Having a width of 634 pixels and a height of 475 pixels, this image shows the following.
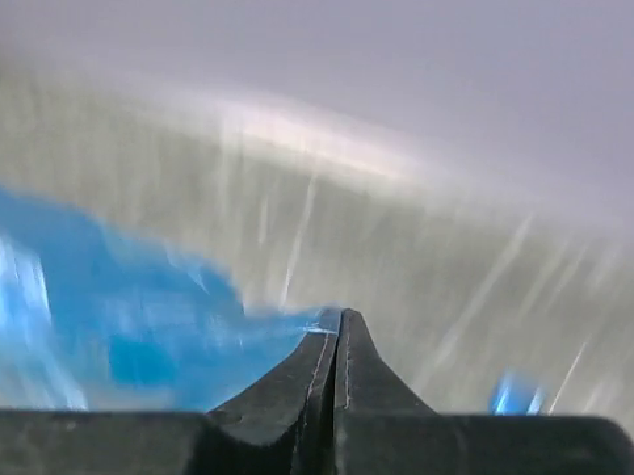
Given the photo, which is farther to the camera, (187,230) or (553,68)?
(187,230)

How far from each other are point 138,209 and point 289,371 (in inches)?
21.51

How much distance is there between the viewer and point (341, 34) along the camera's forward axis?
1.538 ft

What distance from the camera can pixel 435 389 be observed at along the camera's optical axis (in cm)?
48.6

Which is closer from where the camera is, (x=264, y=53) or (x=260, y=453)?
(x=260, y=453)

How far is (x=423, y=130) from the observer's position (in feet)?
1.850

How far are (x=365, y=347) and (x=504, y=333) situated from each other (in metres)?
0.427

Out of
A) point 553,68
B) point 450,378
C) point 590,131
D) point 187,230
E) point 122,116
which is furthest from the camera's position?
point 122,116

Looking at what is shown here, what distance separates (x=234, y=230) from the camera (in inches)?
22.73

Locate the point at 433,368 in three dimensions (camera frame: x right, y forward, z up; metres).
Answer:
(0.114, 0.492, -0.128)

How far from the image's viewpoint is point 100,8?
596mm

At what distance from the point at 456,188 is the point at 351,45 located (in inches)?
7.40

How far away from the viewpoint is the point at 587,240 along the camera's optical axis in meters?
0.510

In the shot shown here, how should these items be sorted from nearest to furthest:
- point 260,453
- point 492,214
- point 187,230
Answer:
point 260,453 → point 492,214 → point 187,230

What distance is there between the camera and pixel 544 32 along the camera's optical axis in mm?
360

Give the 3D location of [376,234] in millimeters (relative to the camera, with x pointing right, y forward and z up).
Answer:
(64, 549, 3)

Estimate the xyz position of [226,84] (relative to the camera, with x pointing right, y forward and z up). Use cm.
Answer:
(-10.8, 63.9, 18.4)

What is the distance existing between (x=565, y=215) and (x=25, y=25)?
714 mm

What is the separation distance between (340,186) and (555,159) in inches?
8.91

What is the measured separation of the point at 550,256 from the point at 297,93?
33.4 cm

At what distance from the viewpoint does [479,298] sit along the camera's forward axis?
0.508 m

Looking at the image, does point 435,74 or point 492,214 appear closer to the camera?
point 435,74

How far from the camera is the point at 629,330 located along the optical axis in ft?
1.556
